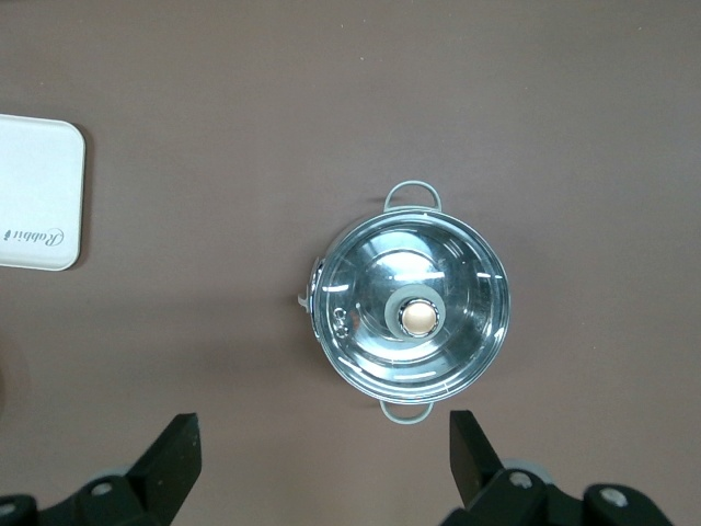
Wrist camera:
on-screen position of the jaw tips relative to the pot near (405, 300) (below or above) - below
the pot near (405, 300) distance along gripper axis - 310 millimeters
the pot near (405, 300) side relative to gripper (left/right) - right
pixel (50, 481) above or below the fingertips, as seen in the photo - below
